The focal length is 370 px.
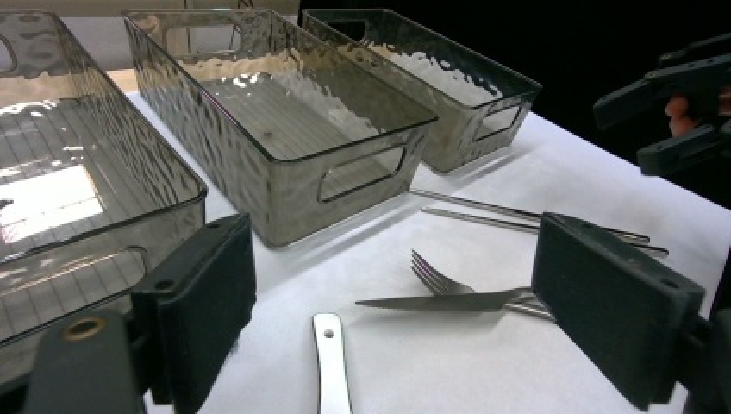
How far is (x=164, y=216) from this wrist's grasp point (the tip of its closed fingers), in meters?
0.116

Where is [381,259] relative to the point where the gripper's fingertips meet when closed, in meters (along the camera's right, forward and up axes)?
(0.003, 0.163, -0.033)

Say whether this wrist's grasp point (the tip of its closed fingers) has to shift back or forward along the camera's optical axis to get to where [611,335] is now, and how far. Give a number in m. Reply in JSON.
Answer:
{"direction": "back", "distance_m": 0.040}

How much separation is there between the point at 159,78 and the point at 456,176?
0.945 feet

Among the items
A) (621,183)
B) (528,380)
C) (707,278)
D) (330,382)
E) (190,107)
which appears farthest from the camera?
(621,183)

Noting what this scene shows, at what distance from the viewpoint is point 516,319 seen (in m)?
0.259

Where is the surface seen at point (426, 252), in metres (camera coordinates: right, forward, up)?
(0.049, 0.291, -0.036)

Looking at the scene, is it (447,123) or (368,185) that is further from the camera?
(447,123)

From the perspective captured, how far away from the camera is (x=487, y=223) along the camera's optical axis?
336mm

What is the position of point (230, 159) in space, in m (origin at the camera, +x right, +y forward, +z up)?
(-0.093, 0.259, 0.033)

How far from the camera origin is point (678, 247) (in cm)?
37.2

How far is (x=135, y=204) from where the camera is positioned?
262 mm

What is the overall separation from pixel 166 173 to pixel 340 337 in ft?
0.455

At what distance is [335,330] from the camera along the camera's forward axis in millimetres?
219

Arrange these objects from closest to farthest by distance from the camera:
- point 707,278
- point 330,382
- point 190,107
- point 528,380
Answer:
point 330,382, point 528,380, point 190,107, point 707,278

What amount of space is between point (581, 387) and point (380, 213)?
18.3cm

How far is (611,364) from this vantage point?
7.2 centimetres

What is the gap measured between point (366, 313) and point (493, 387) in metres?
0.086

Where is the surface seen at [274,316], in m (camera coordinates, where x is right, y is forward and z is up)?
(-0.053, 0.223, -0.066)

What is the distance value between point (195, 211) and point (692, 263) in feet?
1.434

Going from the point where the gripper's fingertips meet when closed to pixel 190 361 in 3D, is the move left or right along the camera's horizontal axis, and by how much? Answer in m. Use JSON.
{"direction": "left", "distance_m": 0.040}

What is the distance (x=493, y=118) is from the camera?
0.376 m

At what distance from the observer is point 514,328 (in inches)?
9.96

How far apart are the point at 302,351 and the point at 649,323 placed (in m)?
0.180

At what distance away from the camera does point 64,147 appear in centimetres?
29.0

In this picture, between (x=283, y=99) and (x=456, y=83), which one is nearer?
(x=283, y=99)

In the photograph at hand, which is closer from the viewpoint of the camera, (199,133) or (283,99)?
(199,133)
